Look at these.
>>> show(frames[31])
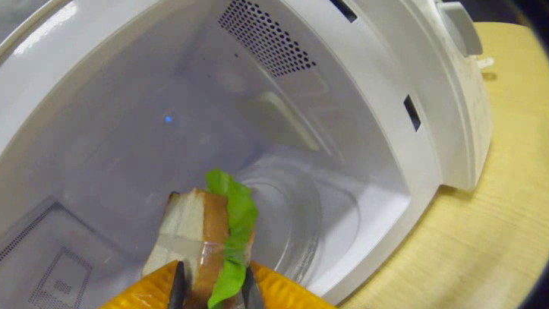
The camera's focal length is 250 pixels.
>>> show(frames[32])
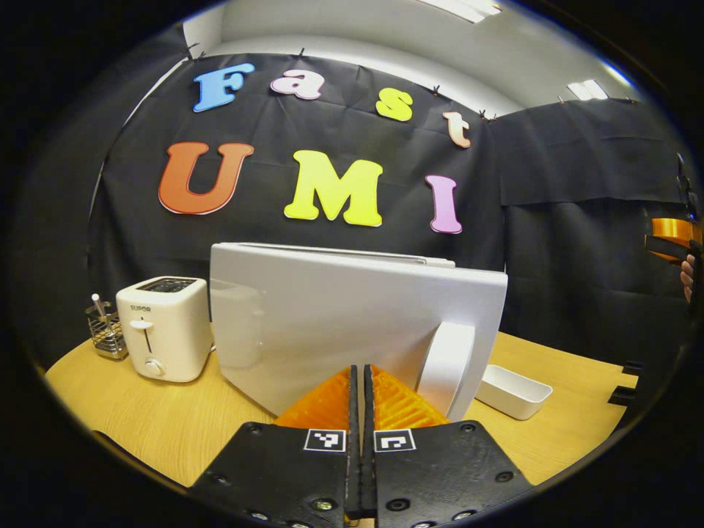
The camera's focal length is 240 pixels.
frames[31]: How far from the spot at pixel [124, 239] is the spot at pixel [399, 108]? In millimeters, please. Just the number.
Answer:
397
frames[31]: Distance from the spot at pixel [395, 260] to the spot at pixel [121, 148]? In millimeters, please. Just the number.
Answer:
366
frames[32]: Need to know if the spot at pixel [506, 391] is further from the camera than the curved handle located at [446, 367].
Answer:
yes
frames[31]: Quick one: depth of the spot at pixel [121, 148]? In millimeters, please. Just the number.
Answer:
303
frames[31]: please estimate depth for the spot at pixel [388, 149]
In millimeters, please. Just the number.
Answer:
131
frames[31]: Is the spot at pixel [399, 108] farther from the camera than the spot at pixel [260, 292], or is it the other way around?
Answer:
spot at pixel [399, 108]
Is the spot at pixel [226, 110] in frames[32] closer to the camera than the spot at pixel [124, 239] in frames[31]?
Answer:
no
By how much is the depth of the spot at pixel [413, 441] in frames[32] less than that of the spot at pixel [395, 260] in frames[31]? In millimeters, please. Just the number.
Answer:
95
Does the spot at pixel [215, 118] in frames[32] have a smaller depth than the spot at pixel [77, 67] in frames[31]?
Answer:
no
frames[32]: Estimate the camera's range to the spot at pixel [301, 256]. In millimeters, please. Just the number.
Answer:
177
